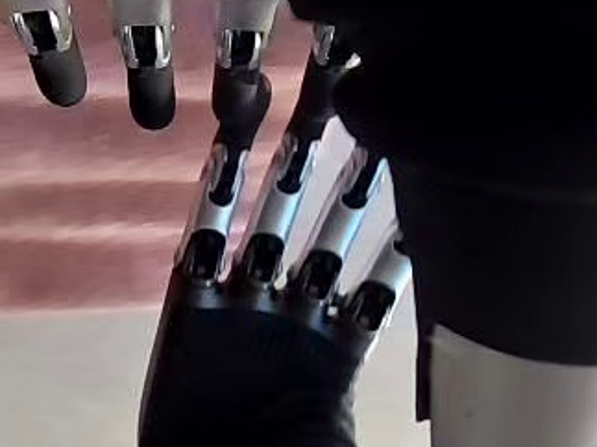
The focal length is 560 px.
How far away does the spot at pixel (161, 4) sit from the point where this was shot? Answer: 6.4 in.
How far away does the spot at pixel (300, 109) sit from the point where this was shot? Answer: 7.5 in.
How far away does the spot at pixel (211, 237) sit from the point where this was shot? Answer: 7.4 in.
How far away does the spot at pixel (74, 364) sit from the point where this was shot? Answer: 18.6 in.
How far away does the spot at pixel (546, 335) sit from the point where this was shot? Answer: 3.5 in.
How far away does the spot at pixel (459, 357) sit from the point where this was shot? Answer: 4.0 in.
